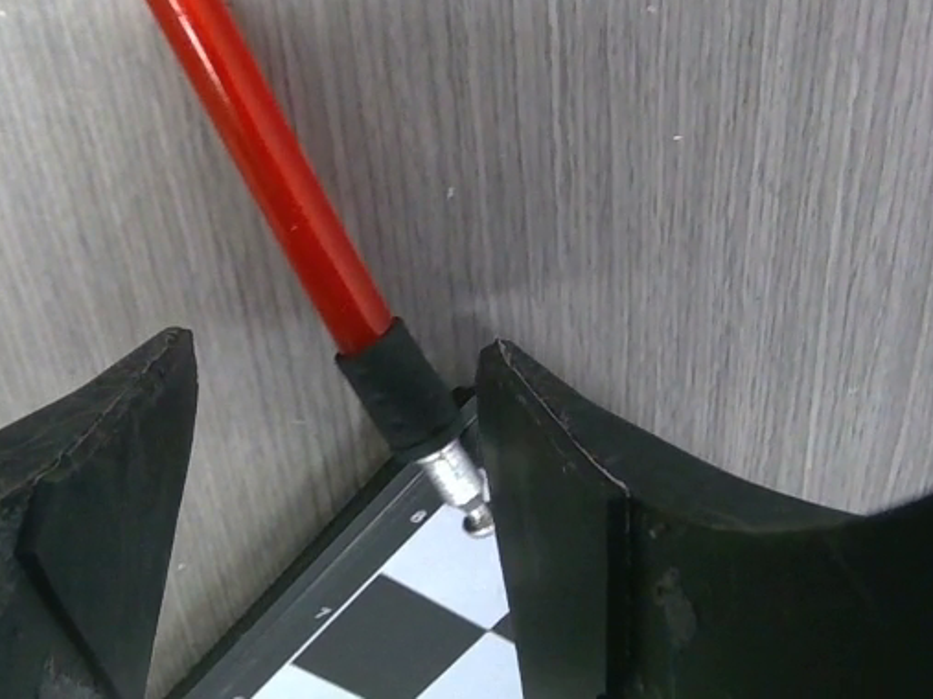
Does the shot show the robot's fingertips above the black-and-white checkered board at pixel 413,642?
Yes
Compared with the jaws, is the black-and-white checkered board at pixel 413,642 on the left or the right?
Right
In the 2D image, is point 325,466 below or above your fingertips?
Below
